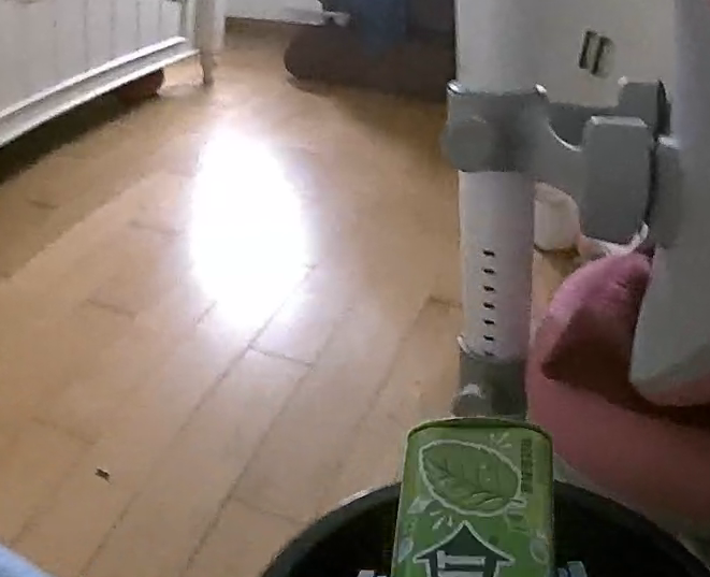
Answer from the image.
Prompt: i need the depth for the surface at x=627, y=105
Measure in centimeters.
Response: 60.7 cm

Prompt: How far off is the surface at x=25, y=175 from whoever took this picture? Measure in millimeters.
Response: 1754 mm

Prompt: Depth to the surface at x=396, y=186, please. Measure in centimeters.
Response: 180.2 cm

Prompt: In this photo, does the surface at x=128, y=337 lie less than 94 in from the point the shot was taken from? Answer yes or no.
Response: Yes

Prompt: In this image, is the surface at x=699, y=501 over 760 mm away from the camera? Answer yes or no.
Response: No

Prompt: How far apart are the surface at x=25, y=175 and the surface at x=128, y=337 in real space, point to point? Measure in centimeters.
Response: 91.6 cm

